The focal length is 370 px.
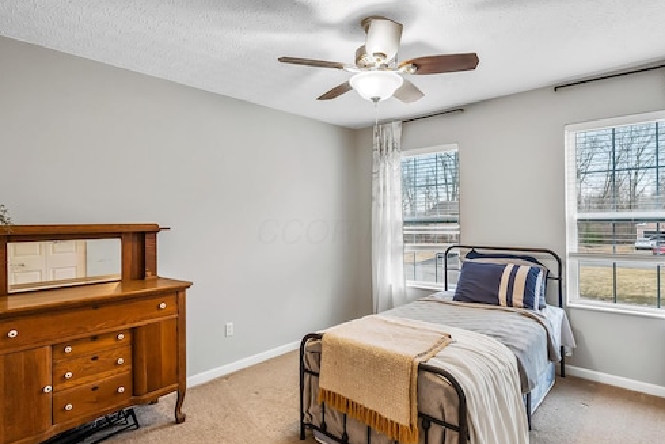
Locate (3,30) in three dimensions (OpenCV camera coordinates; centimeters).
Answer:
(-200, -117, 235)

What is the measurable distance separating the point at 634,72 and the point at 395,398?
3.07 m

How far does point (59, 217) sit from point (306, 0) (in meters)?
2.15

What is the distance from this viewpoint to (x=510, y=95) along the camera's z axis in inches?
137

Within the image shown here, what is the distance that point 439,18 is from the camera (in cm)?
217

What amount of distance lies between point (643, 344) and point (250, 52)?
146 inches

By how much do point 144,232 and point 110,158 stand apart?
1.99 ft

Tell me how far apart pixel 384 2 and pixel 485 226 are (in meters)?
2.41

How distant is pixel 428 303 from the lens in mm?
3167

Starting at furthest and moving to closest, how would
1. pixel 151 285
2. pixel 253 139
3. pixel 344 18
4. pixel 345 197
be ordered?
pixel 345 197 > pixel 253 139 > pixel 151 285 > pixel 344 18

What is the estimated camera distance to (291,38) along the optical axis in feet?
7.94

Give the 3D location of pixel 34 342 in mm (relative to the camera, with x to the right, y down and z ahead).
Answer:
(-1587, 646, 2011)

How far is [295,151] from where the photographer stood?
4.09 m

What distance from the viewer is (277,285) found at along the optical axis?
3.90 metres

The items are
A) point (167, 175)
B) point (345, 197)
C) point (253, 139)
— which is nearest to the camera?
point (167, 175)

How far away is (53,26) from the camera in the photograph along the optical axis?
230 cm

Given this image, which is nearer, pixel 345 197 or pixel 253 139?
pixel 253 139

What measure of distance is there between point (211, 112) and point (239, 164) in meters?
0.53

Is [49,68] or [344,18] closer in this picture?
[344,18]

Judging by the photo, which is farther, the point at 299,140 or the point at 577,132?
the point at 299,140

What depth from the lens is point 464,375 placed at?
5.67 ft

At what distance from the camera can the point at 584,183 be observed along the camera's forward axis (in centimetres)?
317

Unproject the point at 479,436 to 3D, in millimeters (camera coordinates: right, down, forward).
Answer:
(656, 951, 1599)
